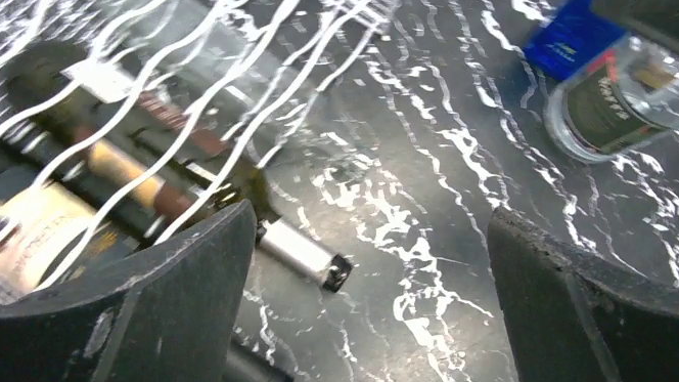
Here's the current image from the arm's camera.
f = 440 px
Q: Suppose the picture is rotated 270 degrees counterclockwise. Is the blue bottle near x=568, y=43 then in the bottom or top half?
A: Bottom.
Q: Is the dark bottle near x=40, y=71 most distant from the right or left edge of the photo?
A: Right.
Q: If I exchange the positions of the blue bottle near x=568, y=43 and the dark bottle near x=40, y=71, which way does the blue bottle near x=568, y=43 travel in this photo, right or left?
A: Left.
